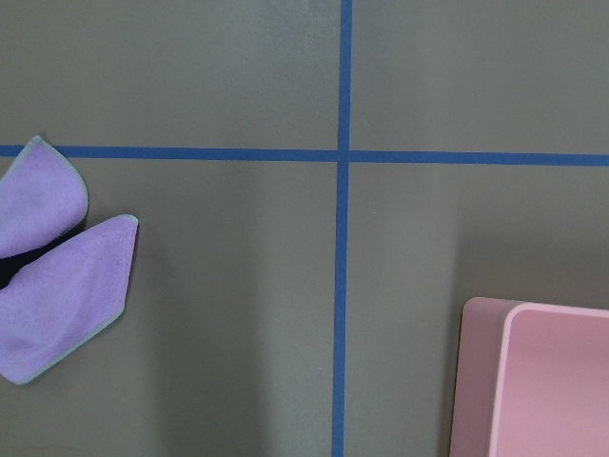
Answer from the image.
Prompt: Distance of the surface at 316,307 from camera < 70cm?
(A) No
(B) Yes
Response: B

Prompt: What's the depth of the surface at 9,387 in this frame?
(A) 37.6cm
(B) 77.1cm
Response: A

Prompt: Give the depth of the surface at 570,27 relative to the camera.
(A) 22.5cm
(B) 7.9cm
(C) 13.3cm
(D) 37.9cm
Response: D

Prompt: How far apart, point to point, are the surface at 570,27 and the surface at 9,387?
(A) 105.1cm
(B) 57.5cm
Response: B

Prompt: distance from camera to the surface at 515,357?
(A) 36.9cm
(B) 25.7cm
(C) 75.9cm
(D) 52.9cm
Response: A

